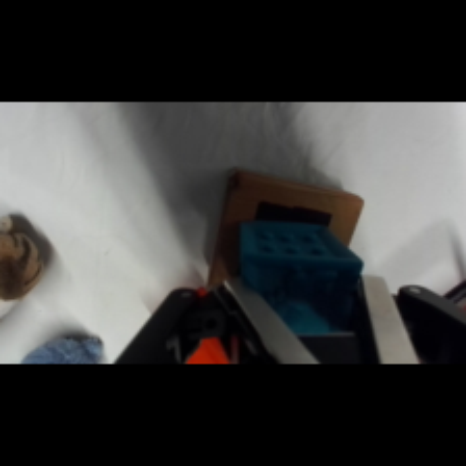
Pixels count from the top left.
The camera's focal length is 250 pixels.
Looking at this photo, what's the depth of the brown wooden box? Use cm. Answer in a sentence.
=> Seen from the camera, the brown wooden box lies at a depth of 15.2 cm.
